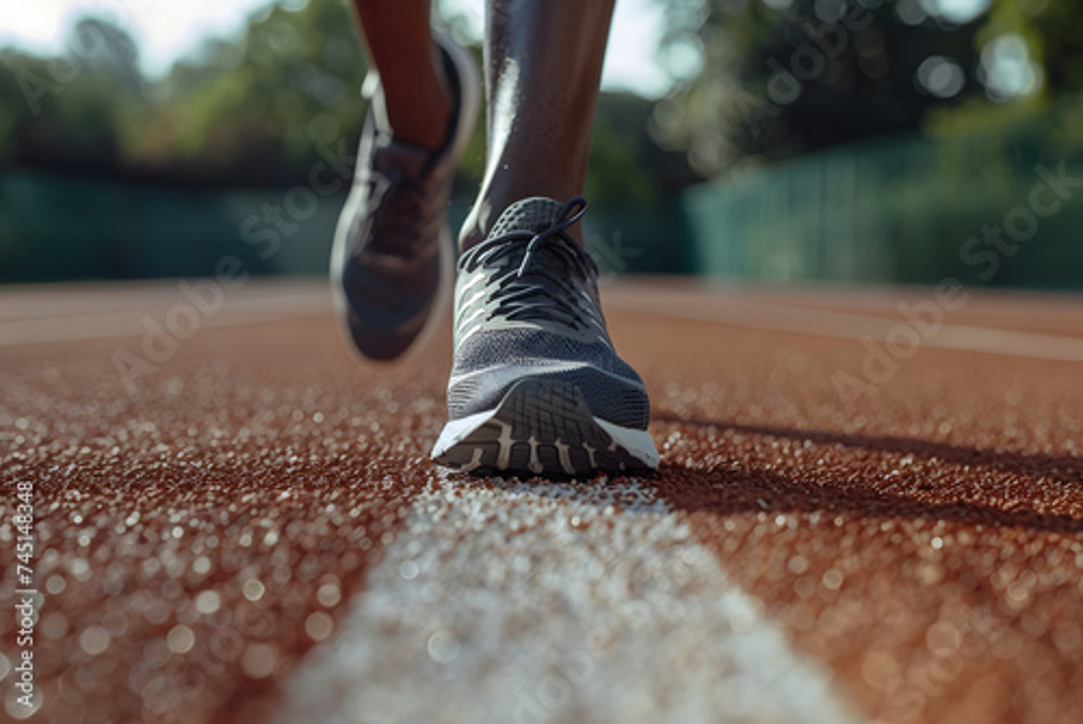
the gray running shoe @ <401, 226> width across: 85 mm.
further back: the gray running shoe @ <401, 226> or the shoe outsole tread @ <542, 436>: The gray running shoe.
